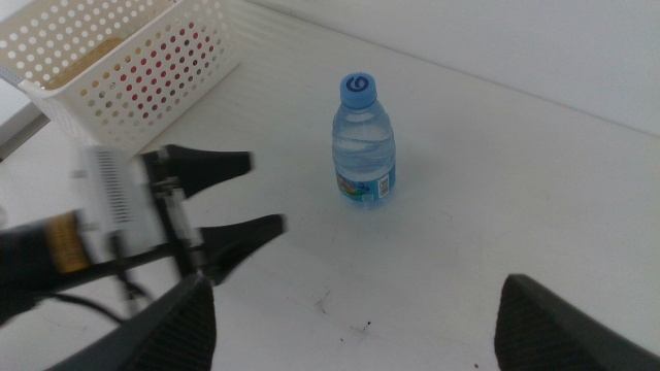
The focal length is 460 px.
Q: Does the bottle measure over 0.025 m across? Return JSON.
A: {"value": true}
Q: Which side of the image should the dustbin move toward to become horizontally centred? Return JSON.
A: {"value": "right"}
Q: Measured against the dustbin, does the bottle sit left or right in the frame? Return JSON.
A: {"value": "right"}
Q: From what you can see on screen, is the dustbin up or down from the bottle? Return JSON.
A: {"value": "up"}
